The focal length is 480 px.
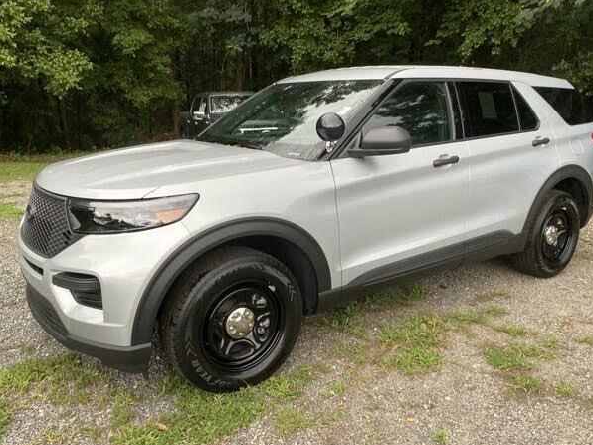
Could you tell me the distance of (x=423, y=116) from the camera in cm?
328

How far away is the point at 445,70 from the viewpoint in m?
3.51

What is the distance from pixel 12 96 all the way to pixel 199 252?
62.6 ft

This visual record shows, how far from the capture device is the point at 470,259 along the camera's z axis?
3539 millimetres

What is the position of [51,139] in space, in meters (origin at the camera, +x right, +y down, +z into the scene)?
(-9.85, -3.32, 19.58)

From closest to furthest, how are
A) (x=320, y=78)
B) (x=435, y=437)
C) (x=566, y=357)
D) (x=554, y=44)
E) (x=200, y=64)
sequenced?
(x=435, y=437) < (x=566, y=357) < (x=320, y=78) < (x=554, y=44) < (x=200, y=64)

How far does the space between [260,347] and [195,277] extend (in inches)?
24.2

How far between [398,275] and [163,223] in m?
1.57

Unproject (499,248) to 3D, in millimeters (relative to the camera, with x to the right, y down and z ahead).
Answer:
(1573, 200, 3733)

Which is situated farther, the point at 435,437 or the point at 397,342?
the point at 397,342

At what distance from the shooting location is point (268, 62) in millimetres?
19633

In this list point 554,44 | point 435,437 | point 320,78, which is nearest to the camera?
point 435,437

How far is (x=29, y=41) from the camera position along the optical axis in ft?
41.3

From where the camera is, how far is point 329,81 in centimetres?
343

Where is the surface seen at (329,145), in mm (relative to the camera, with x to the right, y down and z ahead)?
(195, -447, 2825)

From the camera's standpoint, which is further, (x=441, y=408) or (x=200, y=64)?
(x=200, y=64)

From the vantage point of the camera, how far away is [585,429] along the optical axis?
2379mm

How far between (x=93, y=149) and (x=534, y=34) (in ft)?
53.6

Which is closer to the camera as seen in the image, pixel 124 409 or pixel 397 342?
pixel 124 409

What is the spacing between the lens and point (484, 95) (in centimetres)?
363

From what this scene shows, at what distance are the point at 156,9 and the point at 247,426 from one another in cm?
1738

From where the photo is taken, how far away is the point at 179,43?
18088 mm

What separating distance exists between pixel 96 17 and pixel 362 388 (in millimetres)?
15581
